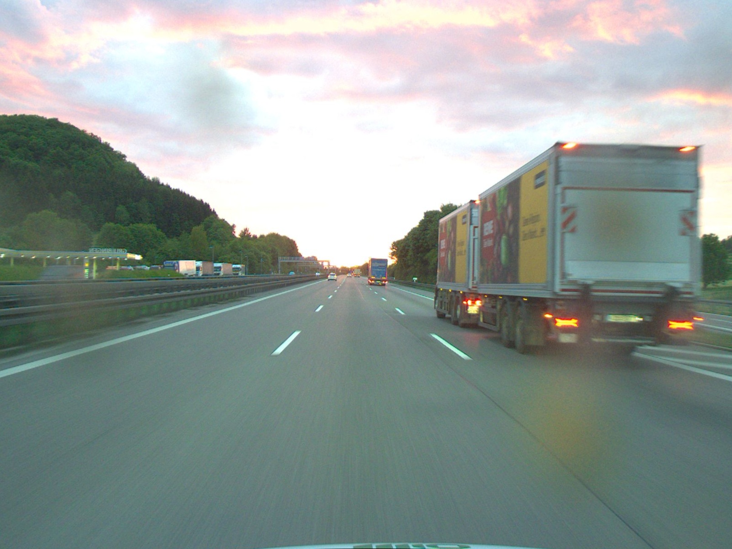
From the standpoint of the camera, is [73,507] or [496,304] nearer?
[73,507]

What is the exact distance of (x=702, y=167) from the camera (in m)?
11.9

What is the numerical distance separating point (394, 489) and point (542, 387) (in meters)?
5.81

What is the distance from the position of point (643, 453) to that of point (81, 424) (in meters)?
5.58

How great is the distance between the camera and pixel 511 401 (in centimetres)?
947

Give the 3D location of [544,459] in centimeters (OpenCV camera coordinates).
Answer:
(156, 154, 645)

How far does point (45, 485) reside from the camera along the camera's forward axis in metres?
5.52

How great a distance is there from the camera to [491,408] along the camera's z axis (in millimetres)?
9062

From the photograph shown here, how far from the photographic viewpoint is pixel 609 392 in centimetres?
1040

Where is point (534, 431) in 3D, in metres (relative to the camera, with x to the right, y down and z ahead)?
(1.75, 1.55, 7.66)

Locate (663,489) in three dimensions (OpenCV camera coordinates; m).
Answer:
(2.22, 1.53, 5.52)

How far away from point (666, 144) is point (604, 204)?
4.71 feet

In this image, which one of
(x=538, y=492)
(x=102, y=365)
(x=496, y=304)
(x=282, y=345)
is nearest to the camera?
(x=538, y=492)

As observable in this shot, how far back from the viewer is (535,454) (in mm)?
6574

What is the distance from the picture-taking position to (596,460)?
6420 millimetres

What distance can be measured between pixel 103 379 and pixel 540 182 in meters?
8.38

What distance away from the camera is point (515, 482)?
223 inches

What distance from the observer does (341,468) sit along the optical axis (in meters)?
6.06

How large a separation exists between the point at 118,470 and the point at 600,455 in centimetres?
411

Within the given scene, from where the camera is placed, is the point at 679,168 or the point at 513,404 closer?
the point at 513,404

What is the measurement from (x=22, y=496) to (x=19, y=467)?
922mm

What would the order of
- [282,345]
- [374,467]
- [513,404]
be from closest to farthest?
[374,467]
[513,404]
[282,345]

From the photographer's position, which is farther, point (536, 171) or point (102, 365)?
point (536, 171)
